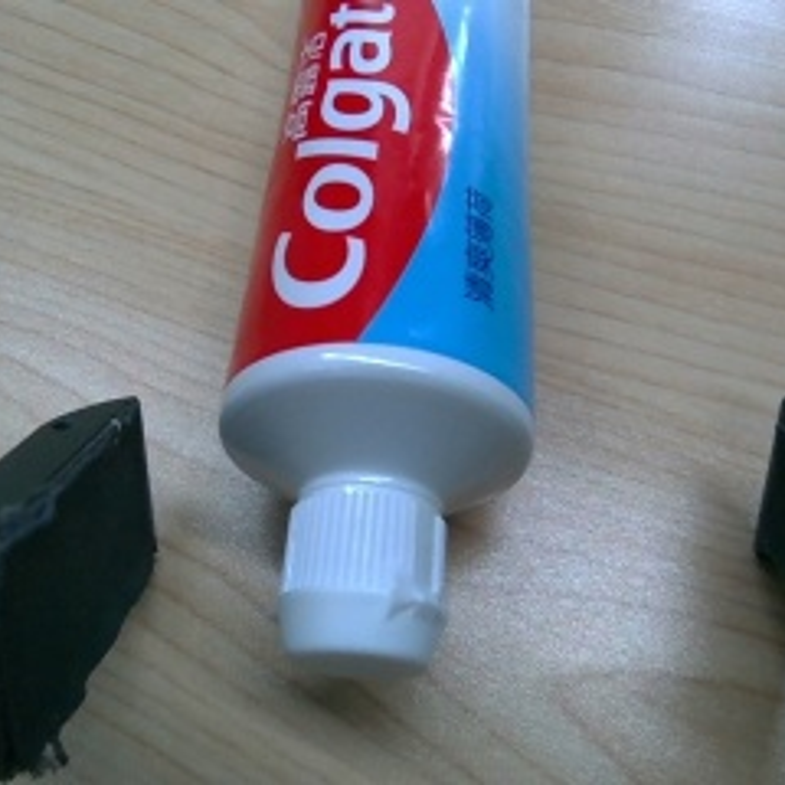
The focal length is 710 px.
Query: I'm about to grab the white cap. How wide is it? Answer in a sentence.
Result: I'd say 0.017 metres.
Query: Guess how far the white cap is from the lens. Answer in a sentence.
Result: I'd say 0.071 metres.
